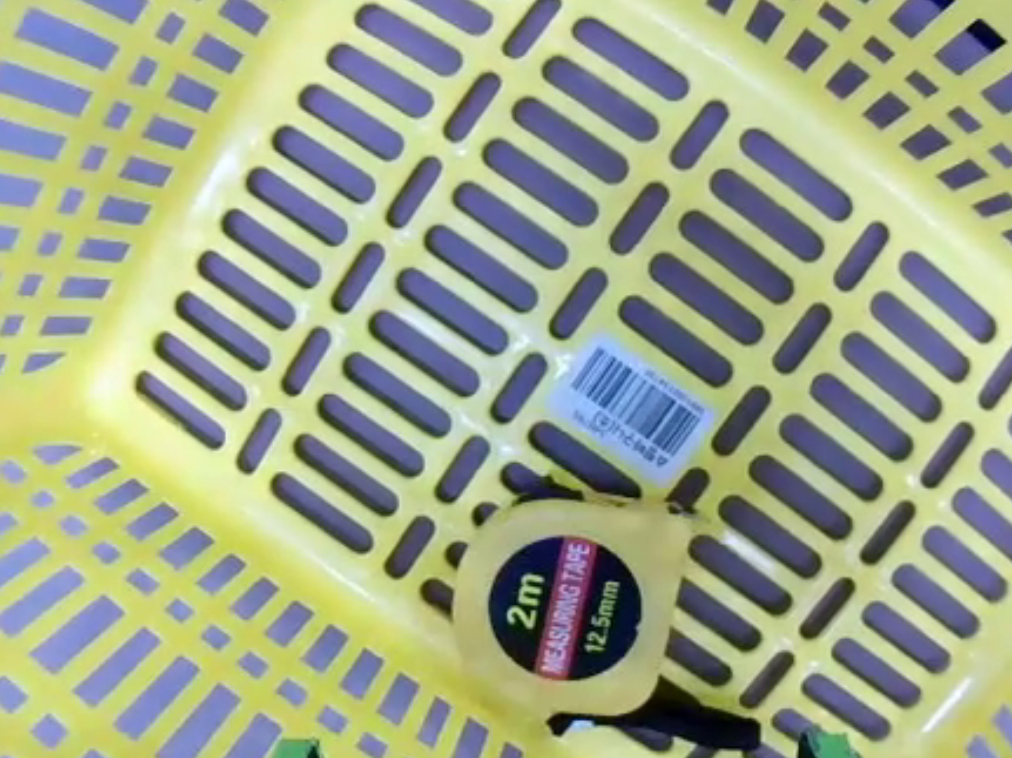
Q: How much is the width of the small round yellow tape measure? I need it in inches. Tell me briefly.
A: Best guess: 2.1 in.
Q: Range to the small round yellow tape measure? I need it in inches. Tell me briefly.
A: 8.5 in, roughly.
